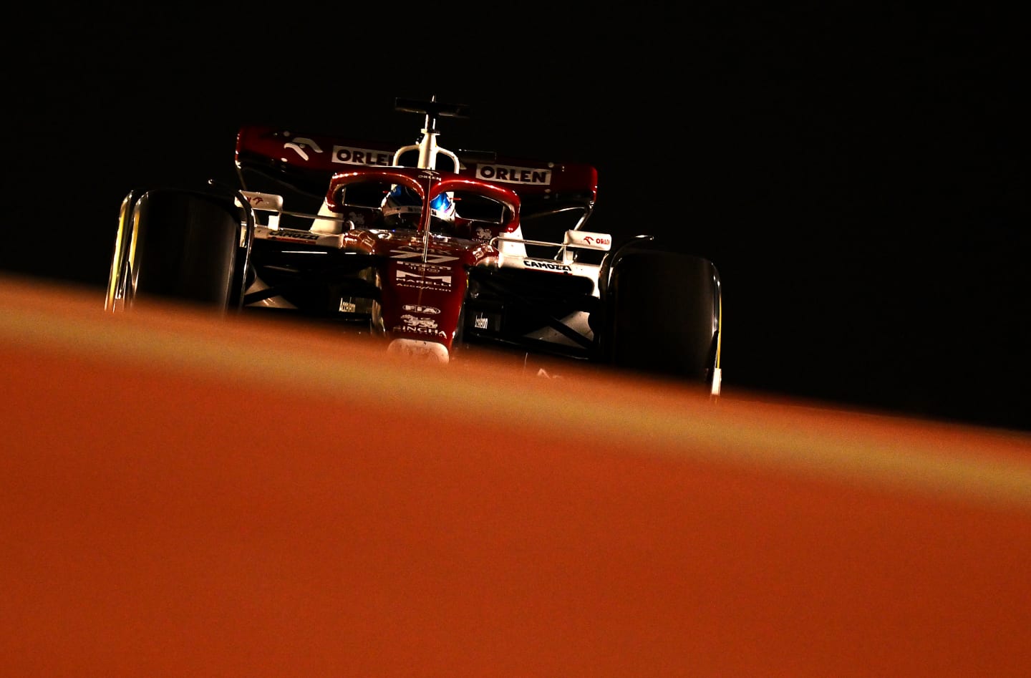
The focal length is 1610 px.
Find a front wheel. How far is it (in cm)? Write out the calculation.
Location: (663, 316)
Opposite edges: (628, 250), (714, 394)
Size in pixels = √((714 − 628)² + (394 − 250)²) = 168 px
Actual size ≈ 51.5 cm
Distance = focal length × actual size ÷ size in pixels = 1610 × 51.5 ÷ 168 = 493.5 cm
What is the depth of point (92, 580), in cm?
235.0
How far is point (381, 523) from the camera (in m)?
2.42
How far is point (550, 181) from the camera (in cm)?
668.3
